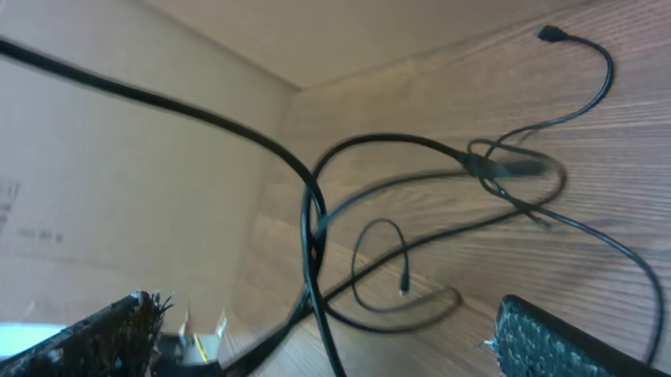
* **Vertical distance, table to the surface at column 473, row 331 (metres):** 0.00
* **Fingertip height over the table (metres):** 0.34
